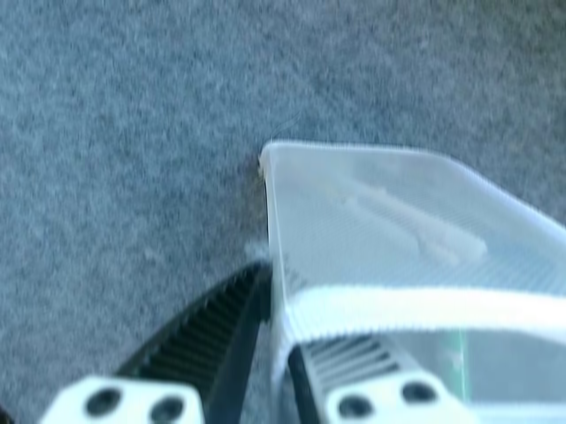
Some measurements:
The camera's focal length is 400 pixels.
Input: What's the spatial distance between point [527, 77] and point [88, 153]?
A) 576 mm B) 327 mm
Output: B)
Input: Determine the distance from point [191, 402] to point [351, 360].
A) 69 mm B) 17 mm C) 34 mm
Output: C)
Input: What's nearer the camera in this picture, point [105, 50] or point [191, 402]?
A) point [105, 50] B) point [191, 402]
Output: B)
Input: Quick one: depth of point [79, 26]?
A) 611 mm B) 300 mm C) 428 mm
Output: B)
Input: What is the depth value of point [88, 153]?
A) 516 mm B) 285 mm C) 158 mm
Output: B)
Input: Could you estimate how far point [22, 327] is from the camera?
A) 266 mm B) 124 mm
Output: A)
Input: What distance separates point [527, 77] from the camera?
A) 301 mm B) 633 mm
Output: A)
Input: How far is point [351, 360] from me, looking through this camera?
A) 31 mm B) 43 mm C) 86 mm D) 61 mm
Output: C)
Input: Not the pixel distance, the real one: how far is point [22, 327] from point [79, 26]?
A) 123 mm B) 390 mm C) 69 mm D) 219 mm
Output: D)
